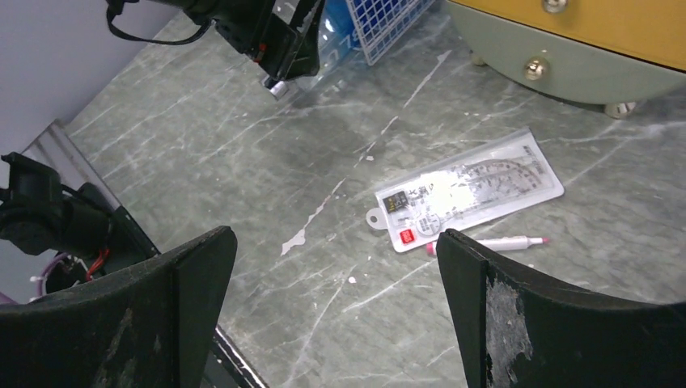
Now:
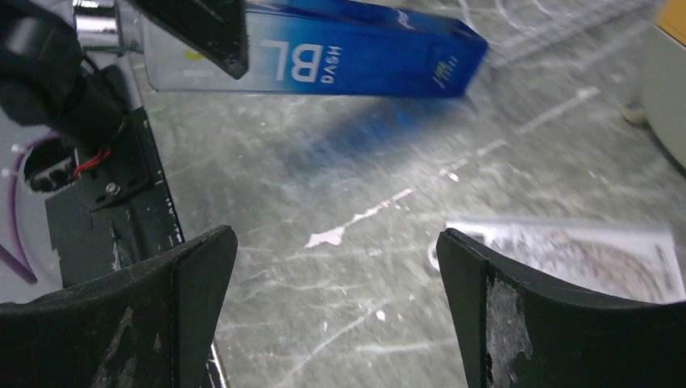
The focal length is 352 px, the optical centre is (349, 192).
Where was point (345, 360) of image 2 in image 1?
[338, 323]
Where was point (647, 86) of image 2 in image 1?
[468, 39]
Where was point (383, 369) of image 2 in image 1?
[366, 317]
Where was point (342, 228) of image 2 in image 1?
[303, 230]
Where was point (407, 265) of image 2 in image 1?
[358, 236]
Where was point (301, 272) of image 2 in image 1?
[285, 275]
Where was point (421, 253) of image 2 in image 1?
[364, 223]
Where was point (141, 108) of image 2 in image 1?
[121, 207]
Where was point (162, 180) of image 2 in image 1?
[157, 254]
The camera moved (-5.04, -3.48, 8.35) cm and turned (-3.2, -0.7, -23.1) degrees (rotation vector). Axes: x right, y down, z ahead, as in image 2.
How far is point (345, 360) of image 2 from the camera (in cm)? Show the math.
Same point in image 1: (338, 323)
Lens distortion: small
Without the rotation = (338, 323) rotated by (3.2, 0.7, 23.1) degrees = (297, 288)
Disparity in y = 288 - 360 = -72 px
Pixels from centre = 288 - 192 = 96 px
Depth = (focal length × move down - pixels from centre × move ahead) / disparity = (352 × (-3.48) - 96 × 8.35) / (-72) = (-1224.96 - 801.6) / (-72) = -2026.56 / (-72) = 28.1 cm
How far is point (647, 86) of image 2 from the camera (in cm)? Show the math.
Same point in image 1: (468, 39)
Lens distortion: small
Without the rotation = (468, 39) rotated by (3.2, 0.7, 23.1) degrees = (531, 77)
Disparity in x = 531 - 647 = -116 px
Pixels from centre = 531 - 349 = 182 px
Depth = (focal length × move right - pixels from centre × move ahead) / disparity = (352 × (-5.04) - 182 × 8.35) / (-116) = (-1774.08 - 1519.7) / (-116) = -3293.78 / (-116) = 28.4 cm
